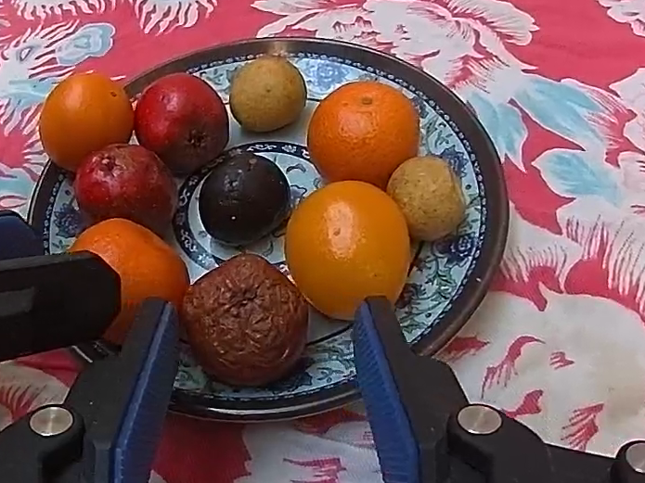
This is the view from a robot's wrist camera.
Would sliding the wrinkled red fruit seen at [121, 181] a little rightward in the image bring it nearer to the wrinkled brown fruit seen at [245, 314]?
Yes

If you index the photo as a matrix with rows counted from the top, does the wrinkled brown fruit seen at [245, 314] sit in a later row than the wrinkled red fruit seen at [121, 181]?
Yes

Once the image is turned upside down by a half-turn rotation, is the wrinkled red fruit seen at [121, 181] on the right or left of the wrinkled brown fruit seen at [245, 314]?
Right

Moving your eyes upward from the bottom of the picture, which do you hit first: the wrinkled brown fruit seen at [245, 314] or the wrinkled red fruit seen at [121, 181]?
The wrinkled brown fruit

Someone facing the camera is told to glance toward the patterned plate seen at [451, 277]. With 12 o'clock straight ahead, should they glance nearer 9 o'clock or 3 o'clock?
9 o'clock

